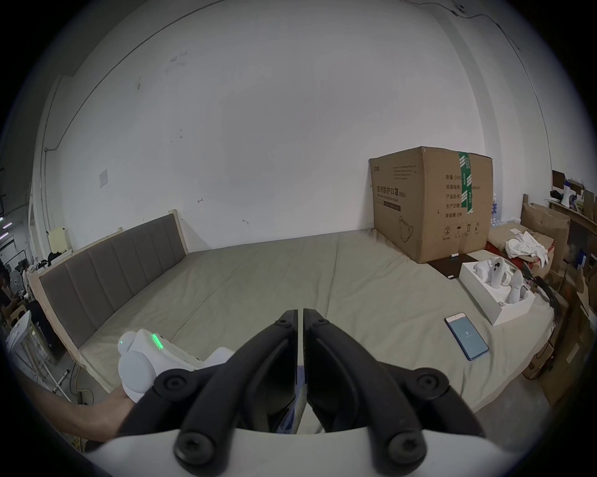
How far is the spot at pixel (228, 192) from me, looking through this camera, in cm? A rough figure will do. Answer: 116
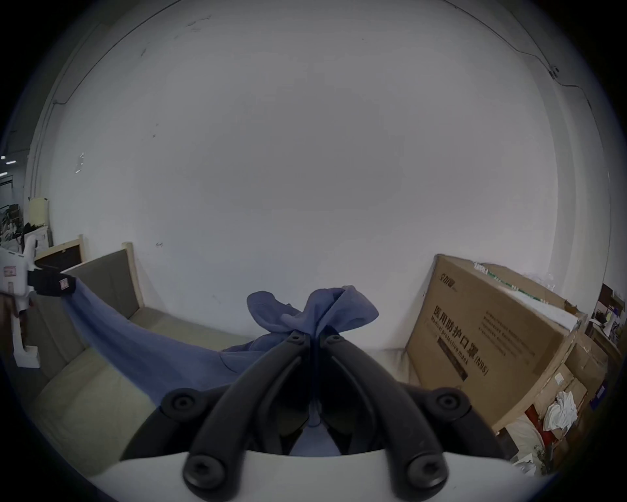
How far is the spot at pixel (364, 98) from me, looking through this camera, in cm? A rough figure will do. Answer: 51
